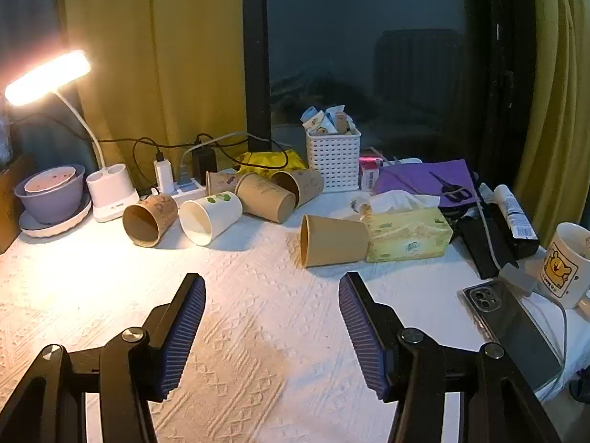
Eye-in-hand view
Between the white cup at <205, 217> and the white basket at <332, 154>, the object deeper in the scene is the white basket.
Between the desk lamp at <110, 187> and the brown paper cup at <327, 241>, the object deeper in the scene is the desk lamp.
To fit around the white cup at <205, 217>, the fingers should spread 6 cm.
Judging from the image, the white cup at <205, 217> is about 10 cm long.
